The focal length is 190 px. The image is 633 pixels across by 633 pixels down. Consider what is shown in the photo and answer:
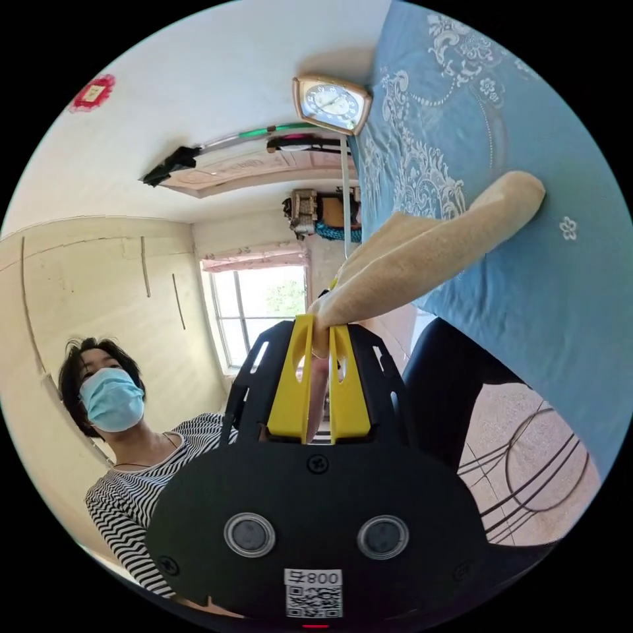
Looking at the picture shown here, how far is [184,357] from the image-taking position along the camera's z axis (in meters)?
2.72

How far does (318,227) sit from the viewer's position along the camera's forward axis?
6.805 feet

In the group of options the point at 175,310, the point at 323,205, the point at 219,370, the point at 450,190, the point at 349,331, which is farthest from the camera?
the point at 219,370

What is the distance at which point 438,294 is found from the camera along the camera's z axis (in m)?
0.28

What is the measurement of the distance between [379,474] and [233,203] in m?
2.89

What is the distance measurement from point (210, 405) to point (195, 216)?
11.631ft

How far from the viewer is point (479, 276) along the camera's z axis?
179mm

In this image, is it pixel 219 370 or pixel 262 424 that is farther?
pixel 219 370

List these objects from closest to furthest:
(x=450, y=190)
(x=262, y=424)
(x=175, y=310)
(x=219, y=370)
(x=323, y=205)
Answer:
1. (x=262, y=424)
2. (x=450, y=190)
3. (x=323, y=205)
4. (x=175, y=310)
5. (x=219, y=370)

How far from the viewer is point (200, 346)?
318.0 cm

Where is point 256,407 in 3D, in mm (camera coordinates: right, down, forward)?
(-23, 32, 66)

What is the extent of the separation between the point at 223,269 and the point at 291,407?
135.47 inches

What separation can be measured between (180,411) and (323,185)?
3.89 meters

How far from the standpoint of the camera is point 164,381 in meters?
2.21

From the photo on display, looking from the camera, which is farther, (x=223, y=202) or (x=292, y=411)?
(x=223, y=202)

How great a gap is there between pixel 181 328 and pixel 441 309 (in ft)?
11.46

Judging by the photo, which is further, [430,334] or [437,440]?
[430,334]

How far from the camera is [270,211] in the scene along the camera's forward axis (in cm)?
257.9

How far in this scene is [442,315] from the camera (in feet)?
0.90

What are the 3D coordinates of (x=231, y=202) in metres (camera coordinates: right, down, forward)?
(-1.129, -1.610, 2.020)

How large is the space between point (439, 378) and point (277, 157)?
1.76 metres

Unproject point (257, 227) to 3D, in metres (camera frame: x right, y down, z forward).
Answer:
(-0.943, -1.549, 2.690)

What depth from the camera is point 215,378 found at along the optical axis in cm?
356.0
